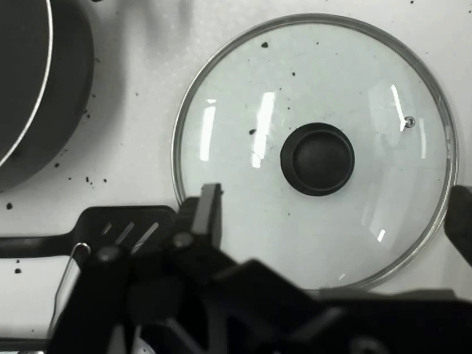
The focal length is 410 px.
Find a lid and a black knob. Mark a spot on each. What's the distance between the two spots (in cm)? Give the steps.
Lid: at (315, 126), depth ≈ 35.9 cm
Black knob: at (318, 150), depth ≈ 35.2 cm
Difference across the image ≈ 2.1 cm
Depth difference = 35.9 - 35.2 = 0.7 cm
Distance = √(difference across the image² + depth difference²) = √(2.1² + 0.7²) = 2.2 cm
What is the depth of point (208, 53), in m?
0.385
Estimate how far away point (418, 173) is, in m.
0.385
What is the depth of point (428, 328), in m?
0.089
